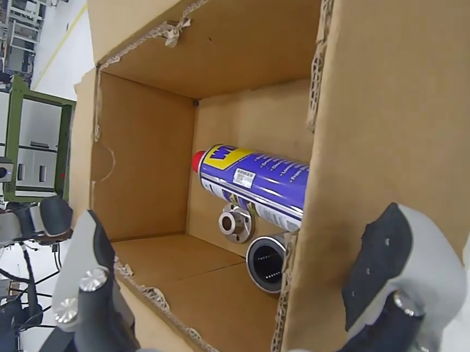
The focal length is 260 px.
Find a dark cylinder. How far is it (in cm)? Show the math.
Position in the image: (267, 262)
Edges: (265, 235), (265, 292)
Span in pixels = 292 − 235 = 57 px
Actual span ≈ 5.1 cm
Distance from the camera = focal length × actual span / span in pixels = 260 × 5.1 / 57 = 23.3 cm
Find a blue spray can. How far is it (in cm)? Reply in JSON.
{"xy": [254, 176], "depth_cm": 25.1}
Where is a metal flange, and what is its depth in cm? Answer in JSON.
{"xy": [235, 222], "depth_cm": 33.7}
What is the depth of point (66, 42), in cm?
369.8
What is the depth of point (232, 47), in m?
0.229
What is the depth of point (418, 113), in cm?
12.3
